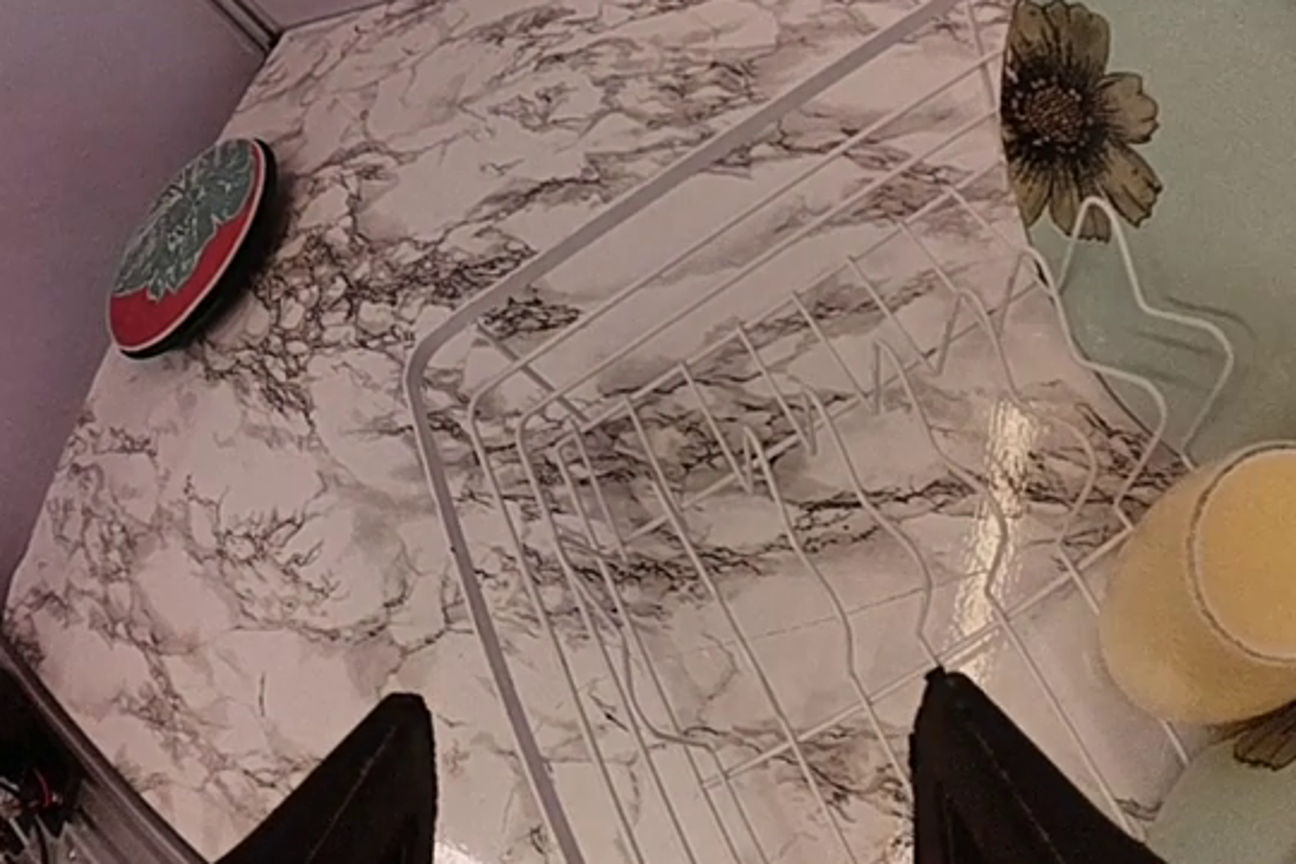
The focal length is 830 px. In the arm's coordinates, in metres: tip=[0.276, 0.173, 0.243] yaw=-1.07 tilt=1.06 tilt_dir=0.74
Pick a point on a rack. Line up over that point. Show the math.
Rack: at (776, 447)
Going straight down, the gripper lands at: (907, 746)
Error right in the image: about -0.044 m
Error up in the image: about 0.136 m
Image right, in the arm's axes = (cos(yaw), sin(yaw)) = (cos(-1.07), sin(-1.07)) = (0.480, -0.877)
Image up, in the arm's axes = (-sin(yaw), cos(yaw)) = (0.877, 0.480)
Move = error right * image right + error up * image up = -0.044 * (0.480, -0.877) + 0.136 * (0.877, 0.480) = (0.098, 0.104) m
Target = tip + move = (0.276, 0.173) + (0.098, 0.104) = (0.374, 0.277) m
Distance to move = sqrt(0.098^2 + 0.104^2) = 0.143 m
Lined up to begin with (within 0.02 m)? 0.143 >= 0.02, so no
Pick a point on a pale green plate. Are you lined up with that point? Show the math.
Pale green plate: at (1191, 80)
Going straight down, the gripper lands at: (907, 746)
Error right in the image: about 0.137 m
Error up in the image: about 0.163 m
Image right, in the arm's axes = (cos(yaw), sin(yaw)) = (cos(-1.07), sin(-1.07)) = (0.480, -0.877)
Image up, in the arm's axes = (-sin(yaw), cos(yaw)) = (0.877, 0.480)
Move = error right * image right + error up * image up = 0.137 * (0.480, -0.877) + 0.163 * (0.877, 0.480) = (0.209, -0.042) m
Target = tip + move = (0.276, 0.173) + (0.209, -0.042) = (0.485, 0.131) m
Distance to move = sqrt(0.209^2 + (-0.042)^2) = 0.213 m
Lined up (within 0.02 m)? 0.213 >= 0.02, so no
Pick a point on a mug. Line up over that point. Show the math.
Mug: at (1249, 584)
Going straight down, the gripper lands at: (907, 746)
Error right in the image: about 0.105 m
Error up in the image: about 0.020 m
Image right, in the arm's axes = (cos(yaw), sin(yaw)) = (cos(-1.07), sin(-1.07)) = (0.480, -0.877)
Image up, in the arm's axes = (-sin(yaw), cos(yaw)) = (0.877, 0.480)
Move = error right * image right + error up * image up = 0.105 * (0.480, -0.877) + 0.020 * (0.877, 0.480) = (0.068, -0.082) m
Target = tip + move = (0.276, 0.173) + (0.068, -0.082) = (0.344, 0.091) m
Distance to move = sqrt(0.068^2 + (-0.082)^2) = 0.107 m
Lined up to begin with (within 0.02 m)? 0.107 >= 0.02, so no
